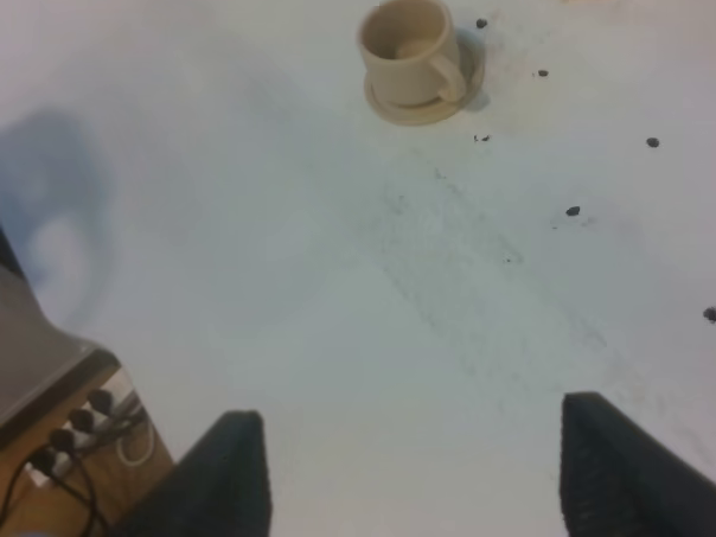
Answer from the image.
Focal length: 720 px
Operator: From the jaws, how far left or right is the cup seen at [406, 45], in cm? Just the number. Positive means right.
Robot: 2.2
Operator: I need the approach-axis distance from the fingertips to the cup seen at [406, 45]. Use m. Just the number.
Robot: 0.346
